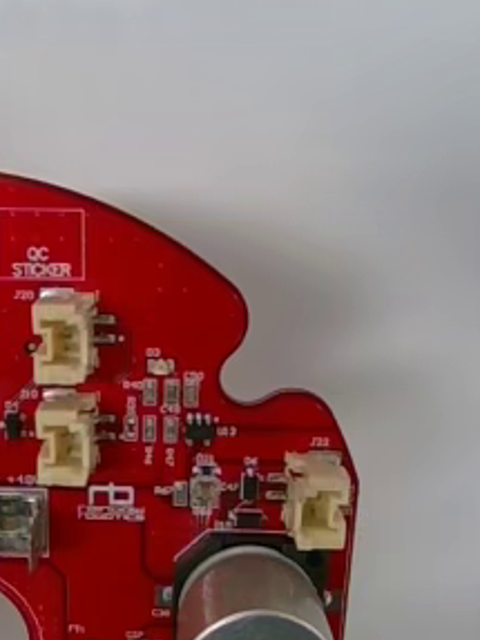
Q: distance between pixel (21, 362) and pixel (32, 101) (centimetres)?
I'd say 4.3 cm.
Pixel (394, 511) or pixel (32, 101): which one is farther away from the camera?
That's pixel (394, 511).
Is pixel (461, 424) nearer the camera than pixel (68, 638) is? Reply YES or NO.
NO
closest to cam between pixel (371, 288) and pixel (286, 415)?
Closer: pixel (286, 415)
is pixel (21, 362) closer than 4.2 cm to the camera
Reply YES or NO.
NO
